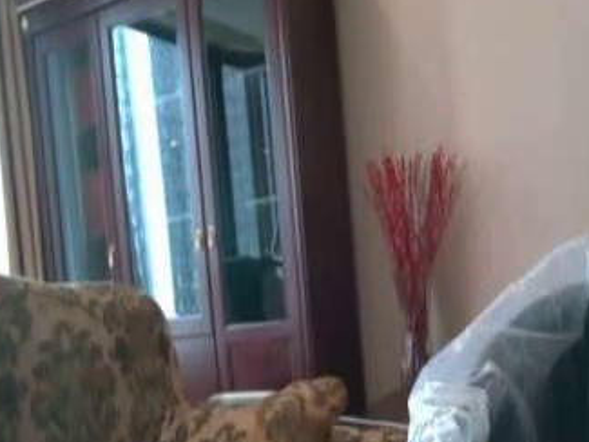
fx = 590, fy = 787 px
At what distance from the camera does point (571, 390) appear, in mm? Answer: 210
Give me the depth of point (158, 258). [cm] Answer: 275.5
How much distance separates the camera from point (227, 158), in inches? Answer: 100.0
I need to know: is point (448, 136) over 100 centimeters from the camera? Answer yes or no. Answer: yes
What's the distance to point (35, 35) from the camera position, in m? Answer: 3.260
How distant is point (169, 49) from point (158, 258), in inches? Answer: 26.6
